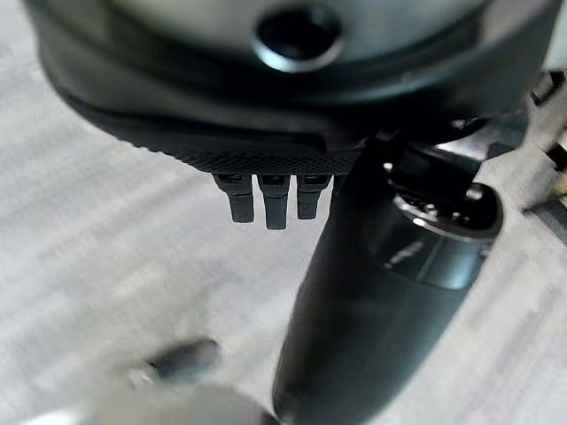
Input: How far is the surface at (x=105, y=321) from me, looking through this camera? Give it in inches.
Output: Somewhere near 19.0 inches.
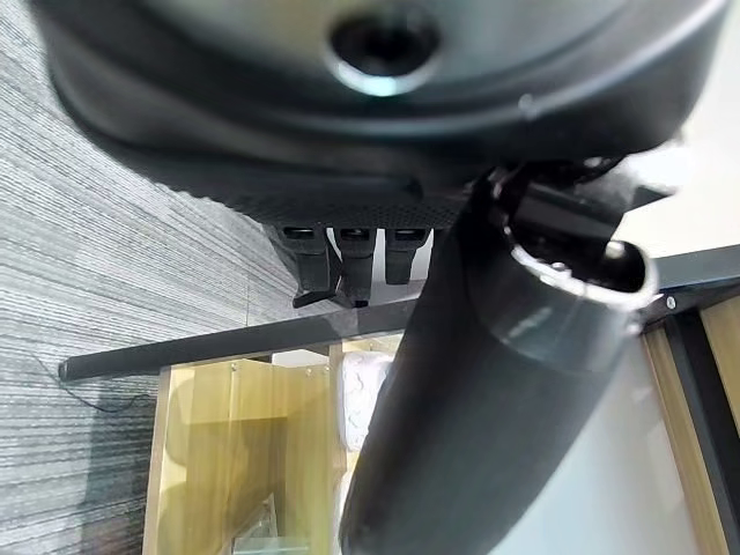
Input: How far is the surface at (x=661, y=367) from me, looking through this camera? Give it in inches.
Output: Somewhere near 14.5 inches.
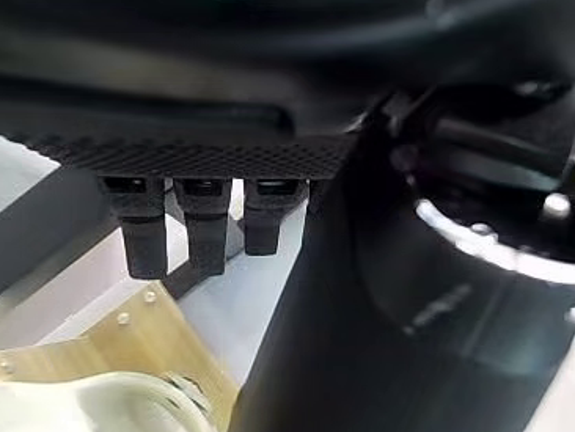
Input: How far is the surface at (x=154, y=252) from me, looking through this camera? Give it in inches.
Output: Somewhere near 6.4 inches.
